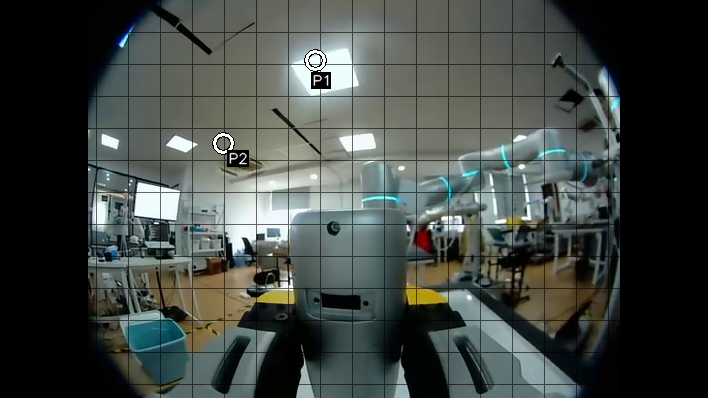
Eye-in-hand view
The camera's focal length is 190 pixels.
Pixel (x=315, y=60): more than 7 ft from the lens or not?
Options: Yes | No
No
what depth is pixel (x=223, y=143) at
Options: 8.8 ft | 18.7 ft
8.8 ft
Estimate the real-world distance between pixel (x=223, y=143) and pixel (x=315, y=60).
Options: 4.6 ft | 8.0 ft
8.0 ft
